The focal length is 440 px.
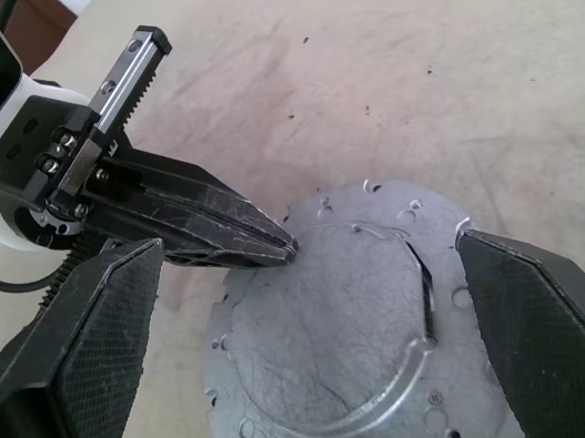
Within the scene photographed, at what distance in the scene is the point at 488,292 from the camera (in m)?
0.088

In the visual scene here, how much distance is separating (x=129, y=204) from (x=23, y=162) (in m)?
0.033

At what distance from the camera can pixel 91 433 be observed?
0.208 ft

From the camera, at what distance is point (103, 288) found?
2.78 inches

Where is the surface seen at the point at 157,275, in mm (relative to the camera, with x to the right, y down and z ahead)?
(-30, 13, 97)

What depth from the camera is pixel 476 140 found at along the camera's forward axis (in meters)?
0.144

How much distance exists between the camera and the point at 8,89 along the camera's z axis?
0.437ft

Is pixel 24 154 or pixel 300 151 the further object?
pixel 300 151

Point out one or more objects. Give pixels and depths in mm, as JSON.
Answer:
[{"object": "lid", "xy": [343, 339], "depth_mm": 112}]

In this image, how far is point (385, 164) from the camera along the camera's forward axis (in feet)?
0.531

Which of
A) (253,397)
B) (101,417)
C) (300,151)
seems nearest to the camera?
(101,417)

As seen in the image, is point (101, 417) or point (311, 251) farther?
point (311, 251)

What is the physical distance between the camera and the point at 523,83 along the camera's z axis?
0.471 feet

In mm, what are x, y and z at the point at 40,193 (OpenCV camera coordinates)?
(-73, -7, 122)

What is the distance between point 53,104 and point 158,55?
3.9 cm

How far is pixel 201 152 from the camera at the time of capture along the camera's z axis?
0.235m

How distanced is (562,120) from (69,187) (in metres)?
0.149

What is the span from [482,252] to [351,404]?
4.6 cm
